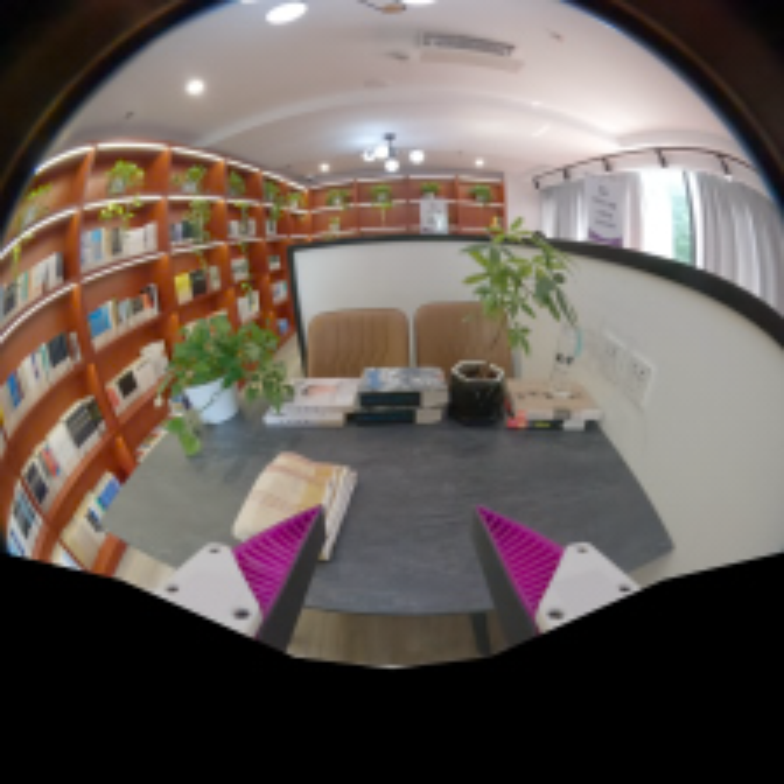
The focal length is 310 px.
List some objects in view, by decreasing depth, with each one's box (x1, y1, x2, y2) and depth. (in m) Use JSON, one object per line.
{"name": "potted plant", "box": [420, 182, 441, 200], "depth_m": 4.072}
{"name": "potted plant", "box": [469, 186, 494, 206], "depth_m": 3.962}
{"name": "potted plant", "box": [228, 172, 245, 196], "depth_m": 2.124}
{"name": "ceiling chandelier", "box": [364, 133, 424, 172], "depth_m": 2.122}
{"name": "potted plant", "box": [172, 164, 206, 192], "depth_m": 1.519}
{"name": "brown chair", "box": [413, 301, 514, 378], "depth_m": 1.243}
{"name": "brown chair", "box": [308, 308, 410, 378], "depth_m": 1.205}
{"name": "stacked book", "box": [262, 378, 360, 427], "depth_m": 0.747}
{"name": "white plant pot", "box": [186, 378, 238, 424], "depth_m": 0.728}
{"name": "stacked book", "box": [350, 368, 448, 424], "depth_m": 0.699}
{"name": "stacked book", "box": [508, 378, 602, 430], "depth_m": 0.678}
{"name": "black plant pot", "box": [448, 360, 504, 427], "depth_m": 0.672}
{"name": "potted plant", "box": [158, 318, 294, 438], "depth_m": 0.652}
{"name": "hanging banner", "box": [584, 175, 626, 248], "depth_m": 0.538}
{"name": "stacked book", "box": [231, 452, 357, 560], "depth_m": 0.499}

